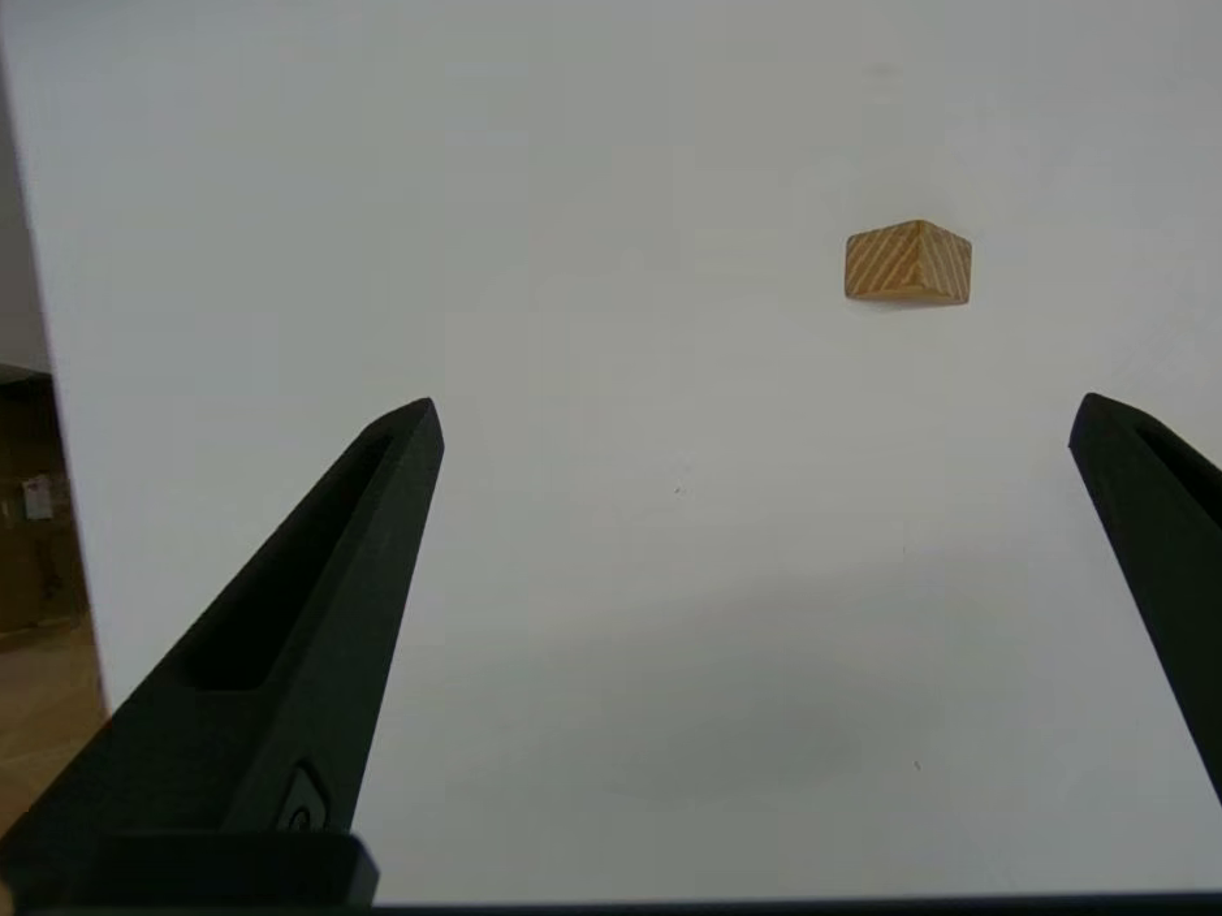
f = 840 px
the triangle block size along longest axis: 0.05m
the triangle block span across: 0.03m
